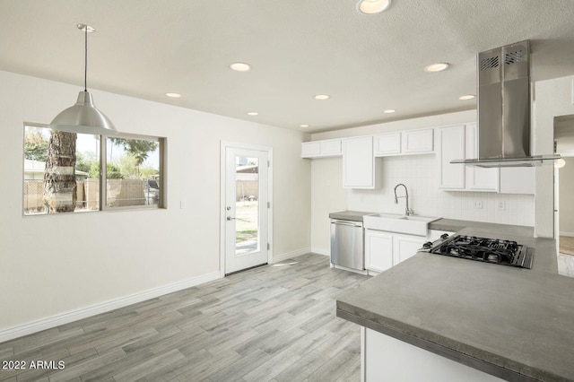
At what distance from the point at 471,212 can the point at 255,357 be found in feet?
11.3

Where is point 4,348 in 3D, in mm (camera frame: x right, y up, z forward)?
(-2521, -1402, 2566)

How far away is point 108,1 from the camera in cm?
160

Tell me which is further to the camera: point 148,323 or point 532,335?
point 148,323

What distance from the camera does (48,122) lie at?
2.96 metres

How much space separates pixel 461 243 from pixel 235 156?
3.35 meters

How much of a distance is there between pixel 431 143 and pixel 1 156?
4.93 m

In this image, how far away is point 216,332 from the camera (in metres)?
2.87

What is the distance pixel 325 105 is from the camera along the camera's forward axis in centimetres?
378

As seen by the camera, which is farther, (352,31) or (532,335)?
(352,31)

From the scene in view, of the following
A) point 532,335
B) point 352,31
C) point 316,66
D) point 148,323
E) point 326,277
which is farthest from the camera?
point 326,277

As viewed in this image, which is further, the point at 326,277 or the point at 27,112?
the point at 326,277

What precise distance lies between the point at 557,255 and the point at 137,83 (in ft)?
13.2

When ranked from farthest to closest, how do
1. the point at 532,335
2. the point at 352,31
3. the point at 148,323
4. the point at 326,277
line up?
the point at 326,277, the point at 148,323, the point at 352,31, the point at 532,335

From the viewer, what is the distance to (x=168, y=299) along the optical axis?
12.0 feet

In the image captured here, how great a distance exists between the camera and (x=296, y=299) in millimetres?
3637

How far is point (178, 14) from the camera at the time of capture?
173cm

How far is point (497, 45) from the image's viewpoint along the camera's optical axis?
2.09 metres

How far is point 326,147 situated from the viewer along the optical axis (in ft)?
17.6

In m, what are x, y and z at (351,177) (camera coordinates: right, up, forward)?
(1.11, 0.24, 4.98)

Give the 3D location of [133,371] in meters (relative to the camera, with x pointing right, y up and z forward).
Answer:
(-1.21, -1.43, 2.27)

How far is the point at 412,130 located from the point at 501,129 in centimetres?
221

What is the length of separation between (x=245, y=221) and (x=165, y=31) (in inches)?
130
